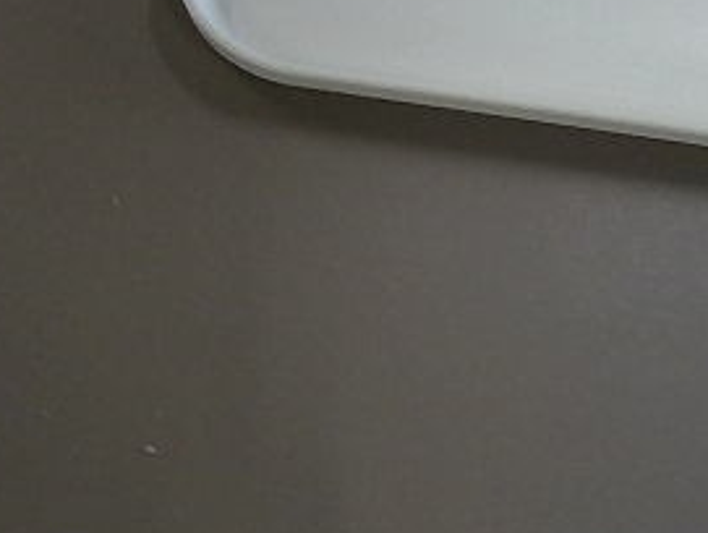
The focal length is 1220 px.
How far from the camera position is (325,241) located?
309 millimetres

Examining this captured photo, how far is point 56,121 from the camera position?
31.6 centimetres

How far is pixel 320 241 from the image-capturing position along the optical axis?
0.31 metres

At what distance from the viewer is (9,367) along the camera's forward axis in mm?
290

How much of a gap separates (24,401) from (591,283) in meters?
0.14

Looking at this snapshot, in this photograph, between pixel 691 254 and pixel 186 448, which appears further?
pixel 691 254

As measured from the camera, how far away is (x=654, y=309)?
310 millimetres

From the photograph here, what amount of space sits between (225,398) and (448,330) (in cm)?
5.7

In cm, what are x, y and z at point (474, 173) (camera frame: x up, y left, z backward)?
(2.5, -3.2, -32.1)

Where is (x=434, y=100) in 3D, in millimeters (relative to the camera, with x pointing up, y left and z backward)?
(43, -21, -318)

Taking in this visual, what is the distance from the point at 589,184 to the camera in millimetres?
322

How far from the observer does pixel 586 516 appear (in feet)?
0.94

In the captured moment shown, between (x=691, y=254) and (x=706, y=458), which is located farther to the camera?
(x=691, y=254)

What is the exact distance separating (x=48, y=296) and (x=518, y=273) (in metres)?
0.12

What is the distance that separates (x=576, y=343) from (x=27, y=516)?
13.7 centimetres

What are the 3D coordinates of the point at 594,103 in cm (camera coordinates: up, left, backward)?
(4.4, -6.5, -32.7)

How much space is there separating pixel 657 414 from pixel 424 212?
78 mm

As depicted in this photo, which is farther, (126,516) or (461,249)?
(461,249)

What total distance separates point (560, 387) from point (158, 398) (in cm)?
9.8

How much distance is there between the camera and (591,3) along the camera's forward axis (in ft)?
1.12

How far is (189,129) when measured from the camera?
12.52 inches
